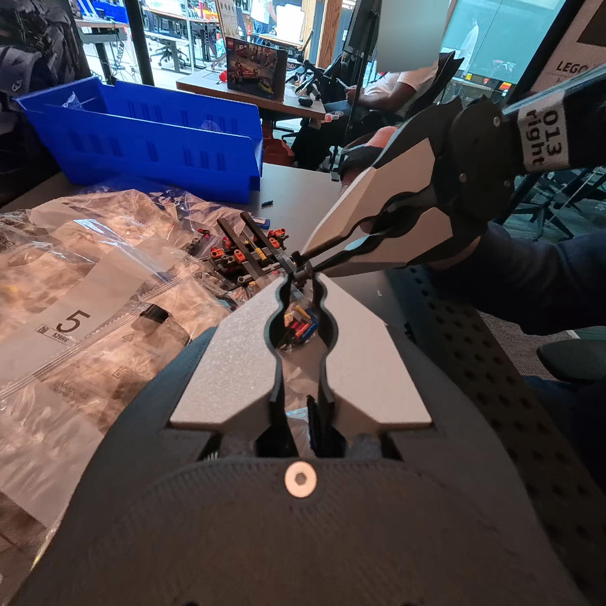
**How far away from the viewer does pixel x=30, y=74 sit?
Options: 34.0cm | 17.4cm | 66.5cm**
34.0cm

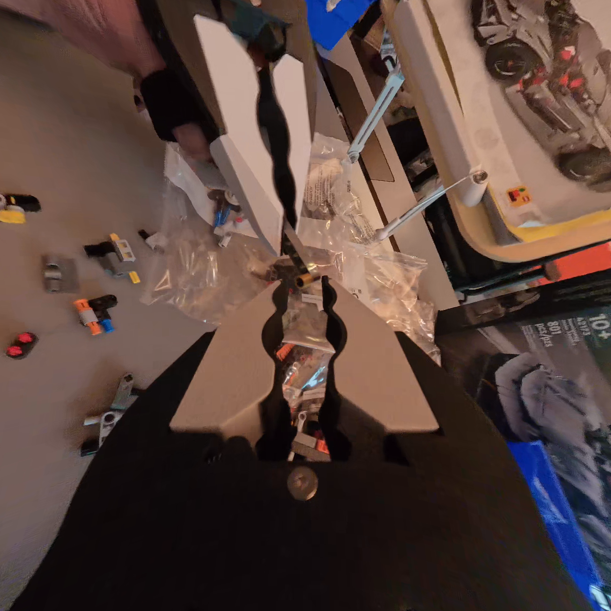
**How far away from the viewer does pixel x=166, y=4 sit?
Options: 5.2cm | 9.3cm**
9.3cm

